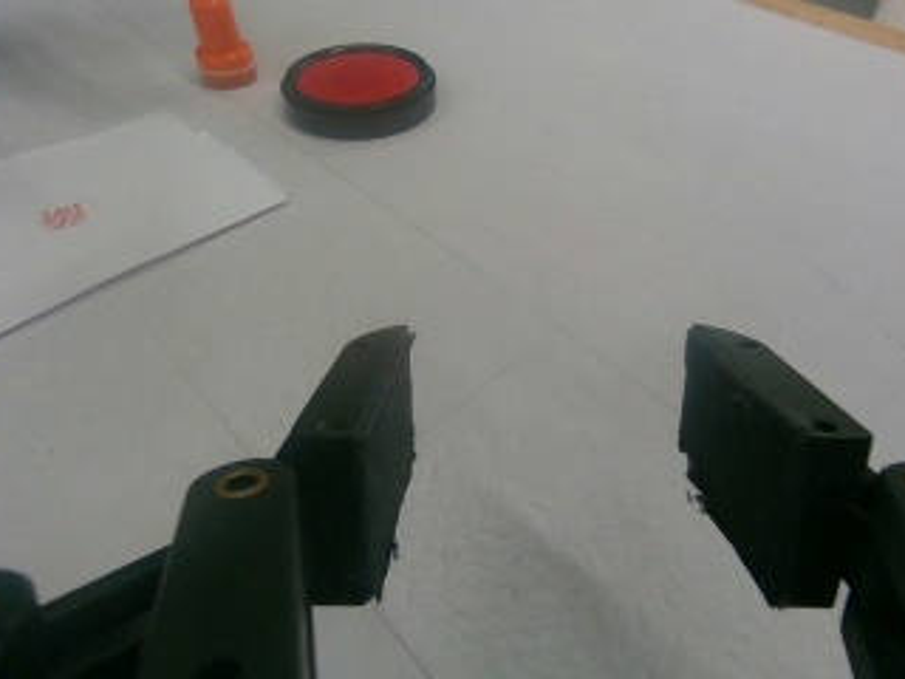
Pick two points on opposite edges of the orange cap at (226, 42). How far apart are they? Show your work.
Physical size: about 2.0 cm
Edges: (200, 45), (245, 40)
Apparent size = sqrt((245 - 200)^2 + (45 - 40)^2) = 45 px
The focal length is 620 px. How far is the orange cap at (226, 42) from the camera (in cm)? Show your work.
Depth = focal length * physical size / apparent size = 620 * 2.0 / 45 = 27.6 cm
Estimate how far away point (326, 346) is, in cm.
18.2
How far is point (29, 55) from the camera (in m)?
0.308
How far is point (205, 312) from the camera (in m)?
0.191
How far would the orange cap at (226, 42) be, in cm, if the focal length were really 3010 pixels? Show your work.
Depth = focal length * physical size / apparent size = 3010 * 2.0 / 45 = 133.8 cm
